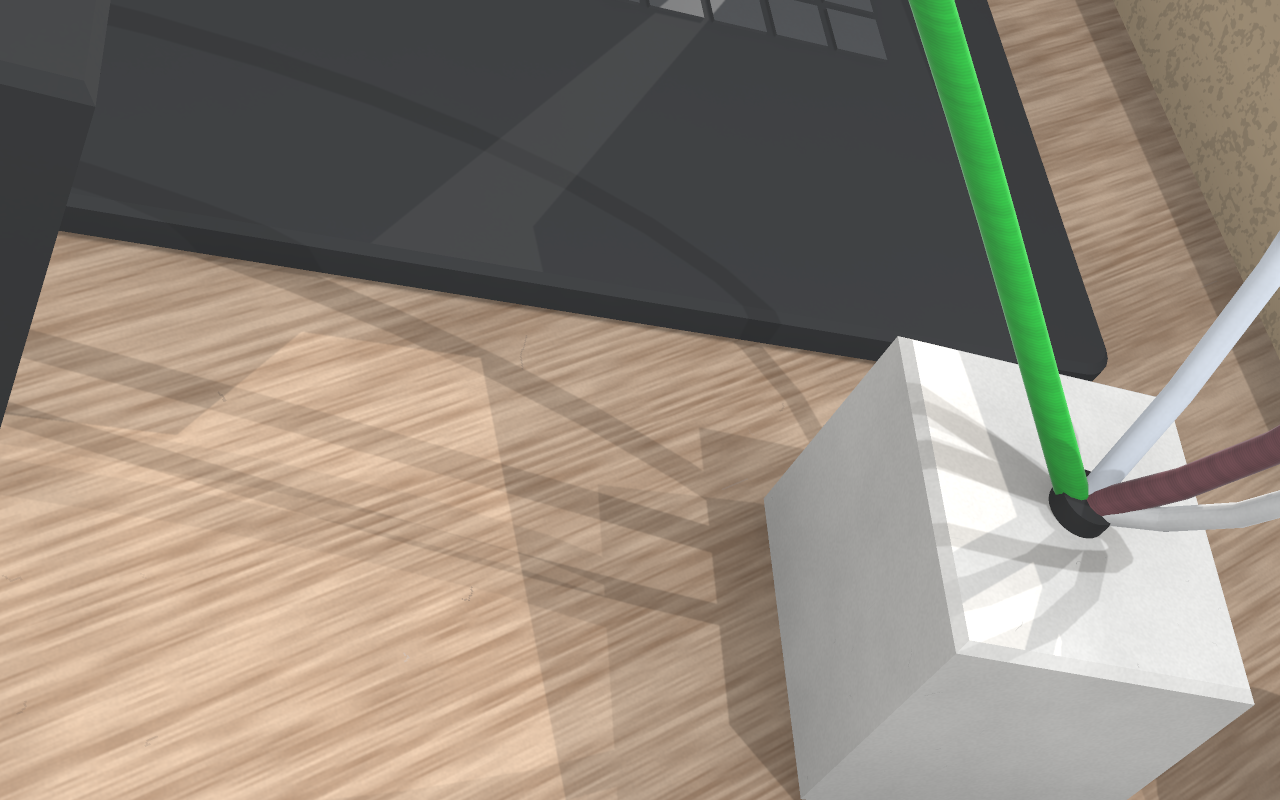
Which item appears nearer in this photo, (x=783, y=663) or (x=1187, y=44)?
(x=783, y=663)

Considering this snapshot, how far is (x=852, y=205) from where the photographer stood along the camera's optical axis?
0.51 m

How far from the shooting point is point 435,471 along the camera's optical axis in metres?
0.42

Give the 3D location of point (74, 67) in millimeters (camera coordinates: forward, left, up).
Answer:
(247, 71, 41)

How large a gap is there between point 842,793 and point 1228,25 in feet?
1.00

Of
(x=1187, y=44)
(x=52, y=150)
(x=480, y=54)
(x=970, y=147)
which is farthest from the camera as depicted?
(x=1187, y=44)

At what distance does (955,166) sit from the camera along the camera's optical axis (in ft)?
1.76

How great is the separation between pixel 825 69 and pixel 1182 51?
14.0 centimetres

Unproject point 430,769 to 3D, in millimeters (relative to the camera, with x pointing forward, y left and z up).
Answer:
(377, 40, -70)

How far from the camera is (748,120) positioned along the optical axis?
0.51m

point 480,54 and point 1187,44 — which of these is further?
point 1187,44

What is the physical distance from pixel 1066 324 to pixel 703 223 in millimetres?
105

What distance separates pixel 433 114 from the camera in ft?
1.52

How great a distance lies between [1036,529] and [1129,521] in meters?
0.02

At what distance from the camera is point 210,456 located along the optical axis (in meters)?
0.40

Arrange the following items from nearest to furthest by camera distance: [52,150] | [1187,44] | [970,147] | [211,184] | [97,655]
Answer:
[52,150], [970,147], [97,655], [211,184], [1187,44]

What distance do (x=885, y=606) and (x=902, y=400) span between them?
0.04 meters

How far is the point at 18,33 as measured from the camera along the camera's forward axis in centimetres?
24.6

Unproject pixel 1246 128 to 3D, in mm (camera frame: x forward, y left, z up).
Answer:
(585, -179, 80)

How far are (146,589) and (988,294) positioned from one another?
0.24 metres

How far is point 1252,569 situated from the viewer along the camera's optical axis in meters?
0.51

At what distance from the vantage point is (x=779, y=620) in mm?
430

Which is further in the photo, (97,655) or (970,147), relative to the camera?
(97,655)
